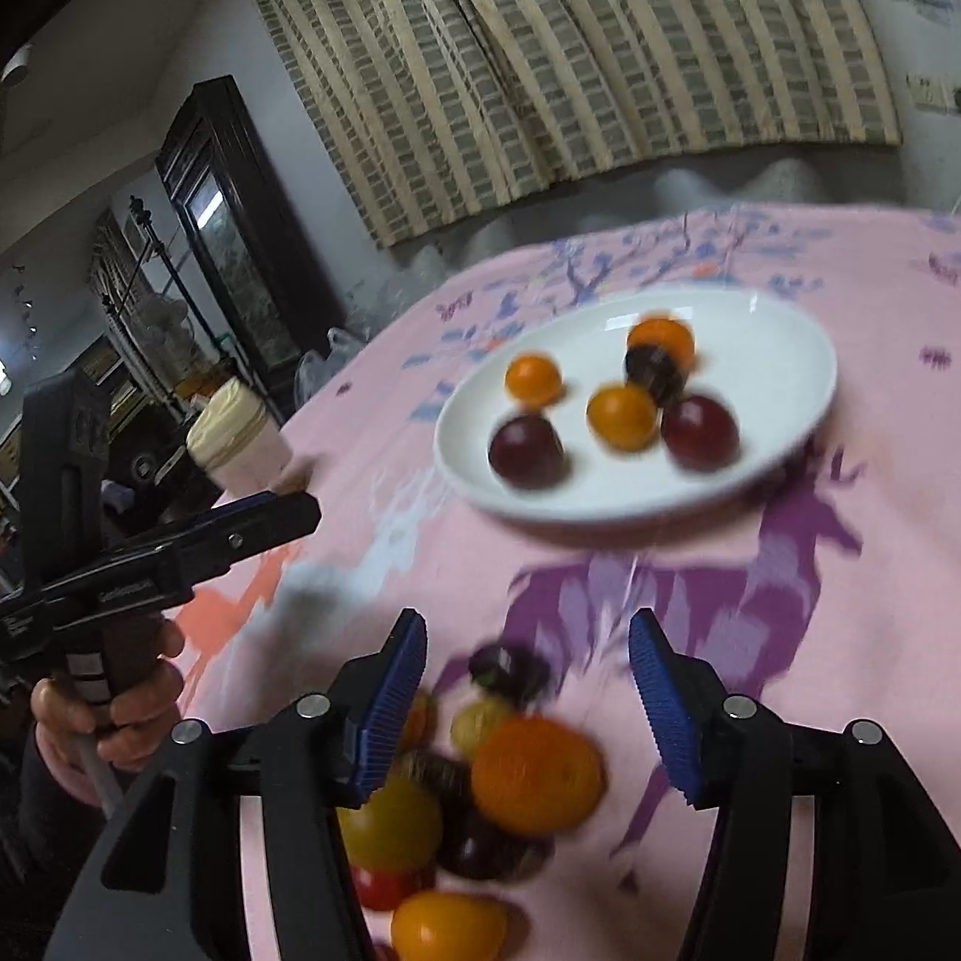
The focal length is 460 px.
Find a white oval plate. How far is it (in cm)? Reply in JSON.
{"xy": [762, 355], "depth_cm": 25.7}
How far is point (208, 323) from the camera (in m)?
1.67
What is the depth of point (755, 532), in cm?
18.4
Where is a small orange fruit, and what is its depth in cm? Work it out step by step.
Position in the image: (532, 375)
Opposite edges: (520, 354), (545, 405)
Span in pixels = sqrt((545 - 520)^2 + (405 - 354)^2) = 57 px
Actual span: about 3.9 cm
Distance = focal length * actual span / span in pixels = 460 * 3.9 / 57 = 31.5 cm
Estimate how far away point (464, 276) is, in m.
0.70
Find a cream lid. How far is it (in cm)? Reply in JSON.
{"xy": [232, 418], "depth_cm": 32.6}
